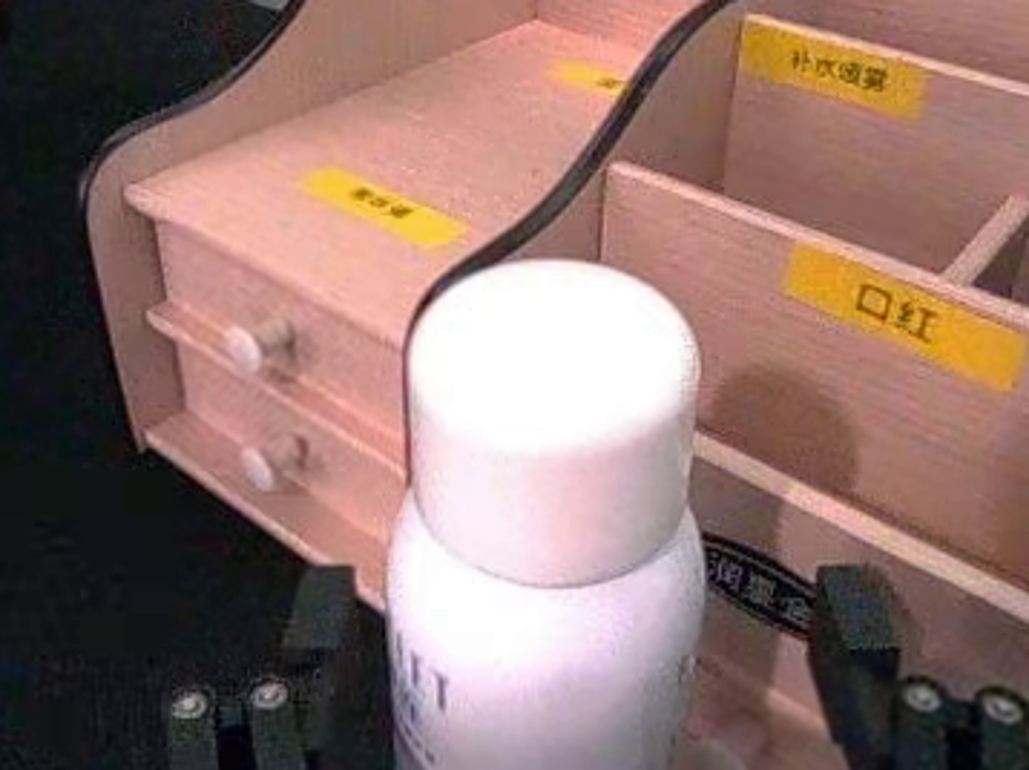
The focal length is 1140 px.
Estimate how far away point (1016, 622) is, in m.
0.17
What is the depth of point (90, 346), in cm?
37.4
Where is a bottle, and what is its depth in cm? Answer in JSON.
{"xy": [541, 590], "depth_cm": 13.8}
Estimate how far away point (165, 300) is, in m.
0.31
